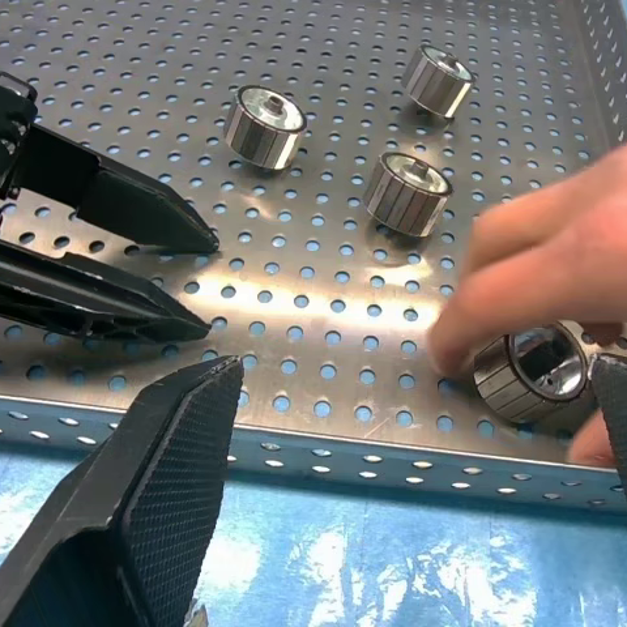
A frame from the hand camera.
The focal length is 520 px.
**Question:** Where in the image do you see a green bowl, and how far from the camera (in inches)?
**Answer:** no green bowl in view

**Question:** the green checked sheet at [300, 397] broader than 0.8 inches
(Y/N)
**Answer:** not found

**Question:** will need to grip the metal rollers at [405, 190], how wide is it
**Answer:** 1.4 inches

